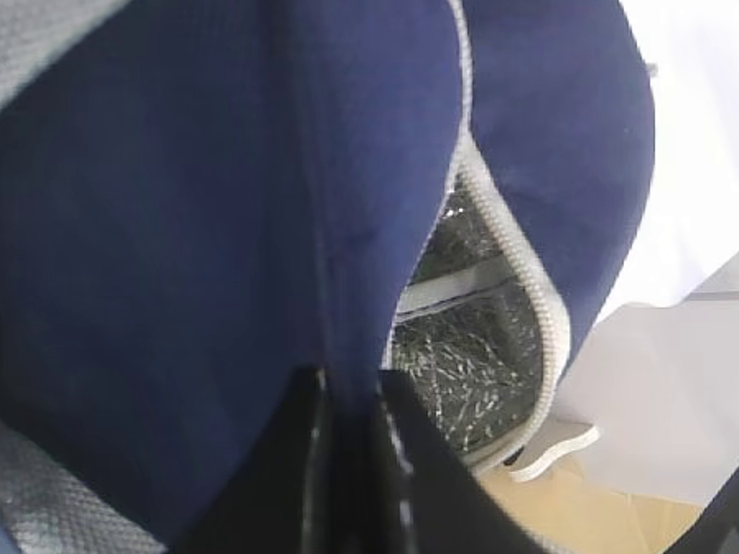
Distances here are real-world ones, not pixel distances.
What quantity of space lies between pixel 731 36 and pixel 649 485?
3.157ft

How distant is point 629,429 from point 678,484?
0.114 metres

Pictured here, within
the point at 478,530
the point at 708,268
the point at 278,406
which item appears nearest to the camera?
the point at 478,530

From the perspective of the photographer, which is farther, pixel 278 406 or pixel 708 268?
pixel 708 268

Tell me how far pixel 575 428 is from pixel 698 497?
20.7 cm

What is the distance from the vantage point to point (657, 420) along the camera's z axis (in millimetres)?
1305

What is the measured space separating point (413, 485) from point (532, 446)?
4.599 ft

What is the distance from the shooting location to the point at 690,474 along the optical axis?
1.331 m

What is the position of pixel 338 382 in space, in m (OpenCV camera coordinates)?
(-0.004, 0.013, 0.104)

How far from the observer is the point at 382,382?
4.32 inches

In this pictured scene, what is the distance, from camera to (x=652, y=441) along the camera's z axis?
1342mm

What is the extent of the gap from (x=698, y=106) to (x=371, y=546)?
561 millimetres

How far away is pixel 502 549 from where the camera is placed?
76 mm

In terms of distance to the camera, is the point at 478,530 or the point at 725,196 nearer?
the point at 478,530

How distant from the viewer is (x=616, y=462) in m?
1.422

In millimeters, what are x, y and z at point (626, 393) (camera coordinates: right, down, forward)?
(401, 181, 1313)

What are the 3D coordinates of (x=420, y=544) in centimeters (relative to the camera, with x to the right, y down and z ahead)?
(0.5, 2.4, 7.6)

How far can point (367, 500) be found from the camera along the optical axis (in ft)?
0.321

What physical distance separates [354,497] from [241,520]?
0.082 feet

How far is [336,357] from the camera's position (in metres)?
0.104

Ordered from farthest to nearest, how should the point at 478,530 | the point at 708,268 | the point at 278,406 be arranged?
the point at 708,268 > the point at 278,406 > the point at 478,530

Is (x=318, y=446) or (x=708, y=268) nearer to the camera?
(x=318, y=446)

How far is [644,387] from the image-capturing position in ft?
4.207
